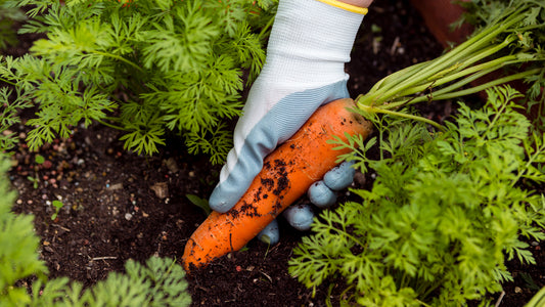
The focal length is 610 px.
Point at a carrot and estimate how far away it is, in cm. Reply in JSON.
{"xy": [276, 184], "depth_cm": 46.7}
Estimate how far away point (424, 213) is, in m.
0.349
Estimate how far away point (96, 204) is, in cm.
49.4
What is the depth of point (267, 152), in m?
0.469
